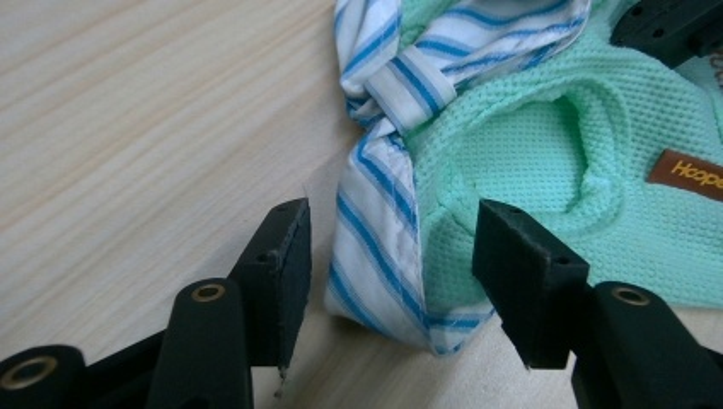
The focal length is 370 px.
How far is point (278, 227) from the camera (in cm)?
8.1
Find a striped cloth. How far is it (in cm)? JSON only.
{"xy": [488, 38], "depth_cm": 11.9}
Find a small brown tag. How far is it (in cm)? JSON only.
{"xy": [681, 171], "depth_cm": 12.7}
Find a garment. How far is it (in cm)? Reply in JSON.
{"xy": [548, 130], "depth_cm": 13.3}
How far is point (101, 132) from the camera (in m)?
0.13
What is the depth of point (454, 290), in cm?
10.7
